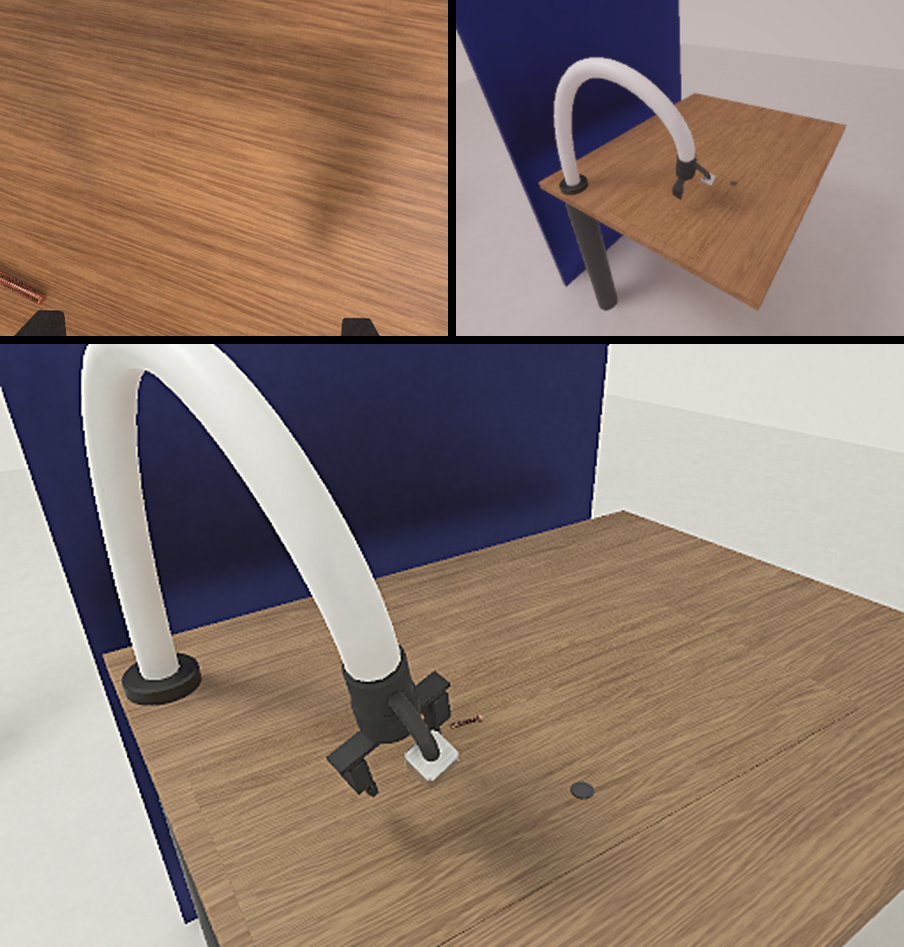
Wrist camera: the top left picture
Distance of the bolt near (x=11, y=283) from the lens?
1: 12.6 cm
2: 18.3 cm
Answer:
2
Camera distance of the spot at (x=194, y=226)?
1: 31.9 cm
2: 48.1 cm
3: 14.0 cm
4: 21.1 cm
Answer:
3
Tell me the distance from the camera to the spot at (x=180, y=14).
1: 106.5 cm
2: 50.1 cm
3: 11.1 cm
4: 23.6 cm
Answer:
3
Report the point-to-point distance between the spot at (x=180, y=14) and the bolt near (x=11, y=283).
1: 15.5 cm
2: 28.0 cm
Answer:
1
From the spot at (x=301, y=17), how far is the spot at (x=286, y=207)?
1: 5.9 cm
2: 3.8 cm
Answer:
1
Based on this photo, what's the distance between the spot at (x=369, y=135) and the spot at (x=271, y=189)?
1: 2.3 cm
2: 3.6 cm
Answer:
2
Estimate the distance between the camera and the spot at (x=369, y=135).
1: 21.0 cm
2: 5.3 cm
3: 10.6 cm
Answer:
3
